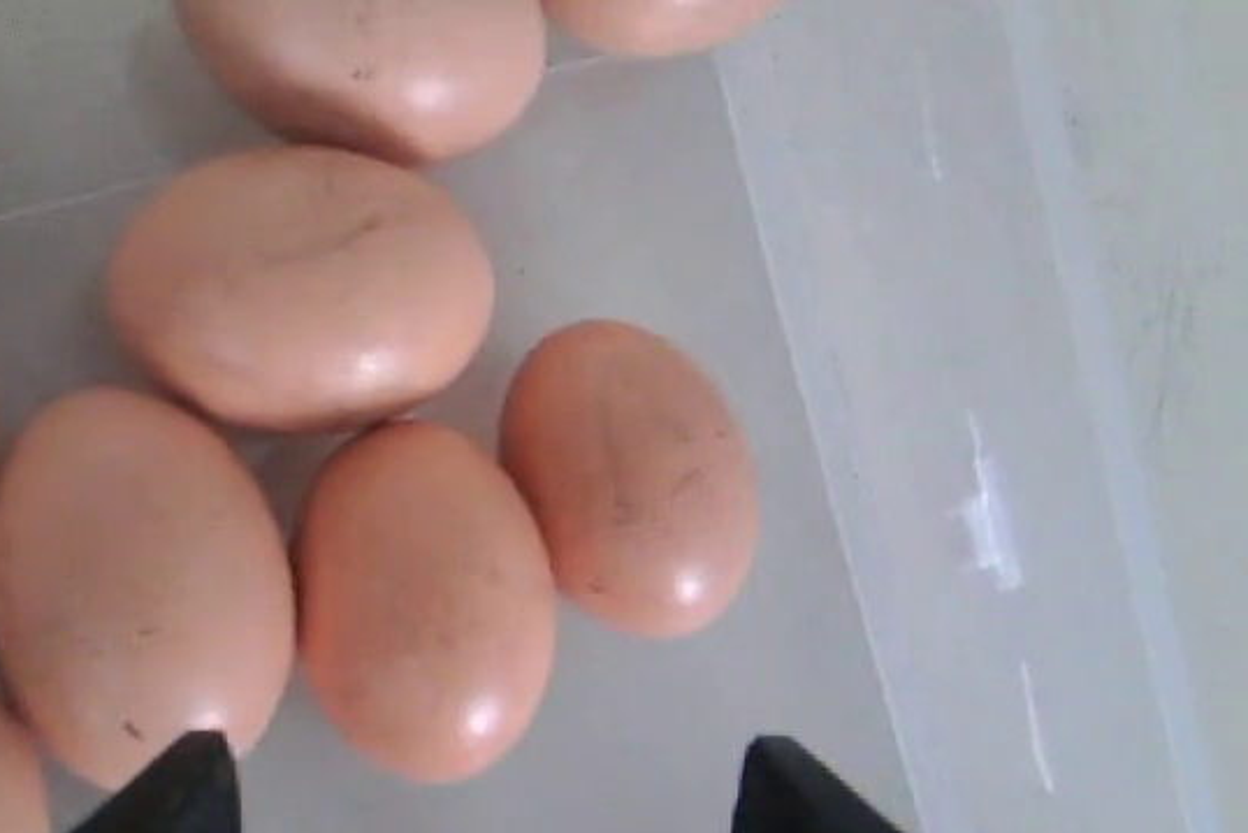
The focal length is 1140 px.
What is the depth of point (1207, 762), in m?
0.337
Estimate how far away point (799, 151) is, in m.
0.267
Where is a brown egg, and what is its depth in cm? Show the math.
Pixel: (302, 288)
Opposite edges: (110, 290), (492, 290)
Size in pixels = 492 - 110 = 382 px
Real size ≈ 5.9 cm
Distance from the camera = focal length * real size / size in pixels = 1140 * 5.9 / 382 = 17.6 cm
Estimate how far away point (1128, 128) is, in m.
0.323
